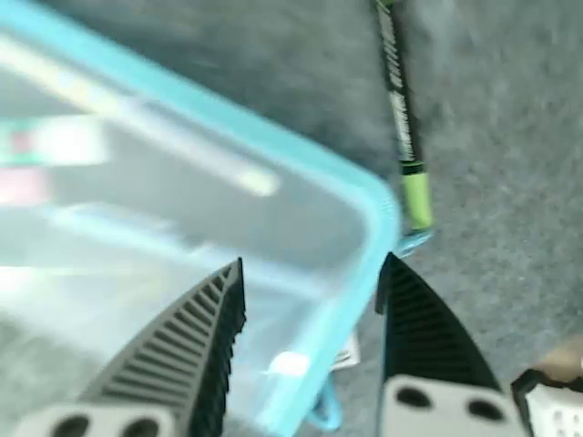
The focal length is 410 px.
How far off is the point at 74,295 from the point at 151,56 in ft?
0.387

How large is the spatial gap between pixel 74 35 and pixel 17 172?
0.220ft

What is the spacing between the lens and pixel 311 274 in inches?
7.79

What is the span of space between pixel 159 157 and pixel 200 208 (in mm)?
29

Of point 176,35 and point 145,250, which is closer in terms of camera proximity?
point 176,35

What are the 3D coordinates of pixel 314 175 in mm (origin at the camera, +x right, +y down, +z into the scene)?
(11, -20, 182)

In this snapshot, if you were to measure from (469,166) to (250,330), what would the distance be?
129 millimetres

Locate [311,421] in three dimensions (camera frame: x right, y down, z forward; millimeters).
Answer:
(11, 105, 215)

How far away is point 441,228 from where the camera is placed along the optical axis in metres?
0.193

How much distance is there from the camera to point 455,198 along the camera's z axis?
19.0 centimetres

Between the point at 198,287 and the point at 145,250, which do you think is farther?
the point at 145,250

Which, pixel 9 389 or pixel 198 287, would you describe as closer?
pixel 198 287

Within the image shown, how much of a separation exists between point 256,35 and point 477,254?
0.142 meters

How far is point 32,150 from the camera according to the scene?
186 mm

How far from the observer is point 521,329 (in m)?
0.204

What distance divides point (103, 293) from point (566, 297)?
0.736 ft

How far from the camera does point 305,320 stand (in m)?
0.203

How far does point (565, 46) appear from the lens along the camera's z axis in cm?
17.6

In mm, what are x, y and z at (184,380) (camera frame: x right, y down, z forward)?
(-21, 32, 83)

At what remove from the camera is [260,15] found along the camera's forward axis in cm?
17.3

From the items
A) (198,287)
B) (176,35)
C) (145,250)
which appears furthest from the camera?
(145,250)

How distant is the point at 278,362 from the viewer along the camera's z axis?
0.207 metres

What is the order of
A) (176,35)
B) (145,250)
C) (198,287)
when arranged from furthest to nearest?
(145,250) > (176,35) > (198,287)
